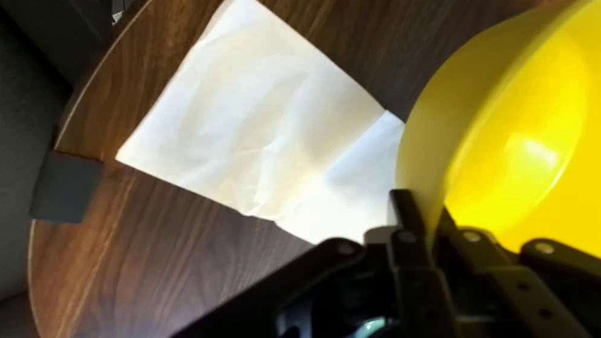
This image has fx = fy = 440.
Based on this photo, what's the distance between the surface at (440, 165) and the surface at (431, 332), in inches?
They're about 2.5 in apart.
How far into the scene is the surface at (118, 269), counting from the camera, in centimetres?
32.0 cm from the camera.
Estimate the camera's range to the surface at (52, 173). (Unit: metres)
0.258 m or so.
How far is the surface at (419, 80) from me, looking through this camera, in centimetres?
29.9 cm or so.
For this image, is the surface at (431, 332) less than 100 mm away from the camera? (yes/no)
yes
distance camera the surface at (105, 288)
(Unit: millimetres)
Around 327 mm.
